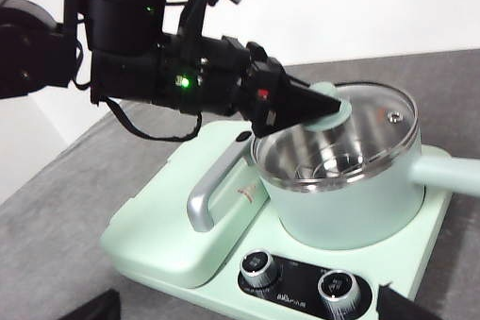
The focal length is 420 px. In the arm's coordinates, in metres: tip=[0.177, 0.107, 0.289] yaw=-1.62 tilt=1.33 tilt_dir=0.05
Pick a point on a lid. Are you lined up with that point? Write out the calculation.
Lid: pixel (355, 116)
Where the gripper would land if it went straight down: below the picture
Gap right in the picture ≈ 0.063 m
Gap up in the picture ≈ 0.280 m
Picture right, in the arm's axes = (cos(yaw), sin(yaw)) = (cos(-1.62), sin(-1.62)) = (-0.049, -0.999)
Picture up, in the arm's axes = (-sin(yaw), cos(yaw)) = (0.999, -0.049)
Move = gap right × picture right + gap up × picture up = 0.063 × (-0.049, -0.999) + 0.280 × (0.999, -0.049) = (0.277, -0.077) m
New position = tip + move = (0.177, 0.107) + (0.277, -0.077) = (0.454, 0.030) m
Distance to move = √(0.277² + (-0.077)²) = 0.288 m
Lined up (within 0.02 m)? 0.288 ≥ 0.02, so no
